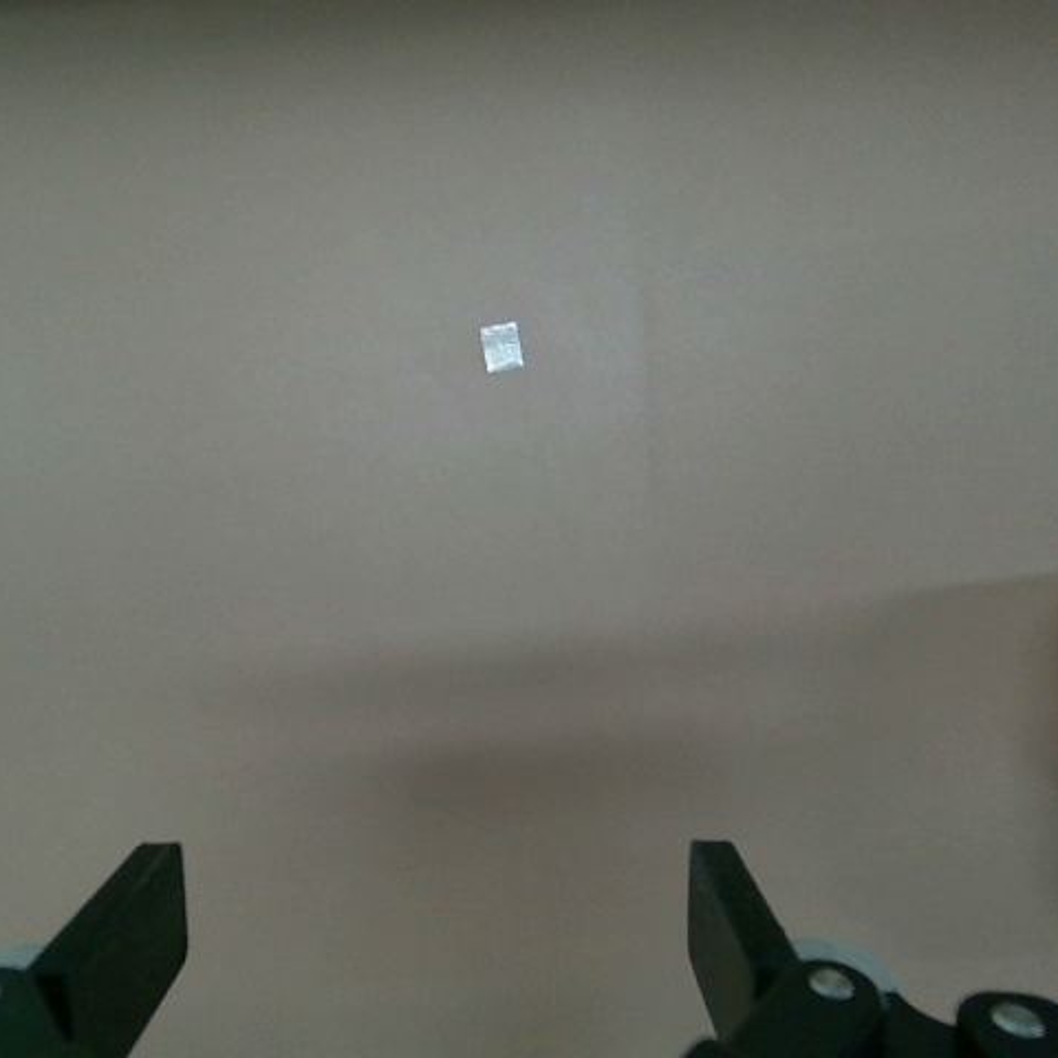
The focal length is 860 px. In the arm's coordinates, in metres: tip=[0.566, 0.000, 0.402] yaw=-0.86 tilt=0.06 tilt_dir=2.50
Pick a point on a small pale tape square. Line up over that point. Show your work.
Small pale tape square: pixel (501, 344)
Going straight down, the gripper lands at: (510, 571)
Gap right in the picture ≈ -0.004 m
Gap up in the picture ≈ 0.147 m
Picture right, in the arm's axes = (cos(yaw), sin(yaw)) = (cos(-0.86), sin(-0.86)) = (0.652, -0.758)
Picture up, in the arm's axes = (-sin(yaw), cos(yaw)) = (0.758, 0.652)
Move = gap right × picture right + gap up × picture up = -0.004 × (0.652, -0.758) + 0.147 × (0.758, 0.652) = (0.109, 0.099) m
Target = tip + move = (0.566, 0.000) + (0.109, 0.099) = (0.675, 0.099) m
Distance to move = √(0.109² + 0.099²) = 0.147 m
Lined up already (within 0.02 m)? 0.147 ≥ 0.02, so no
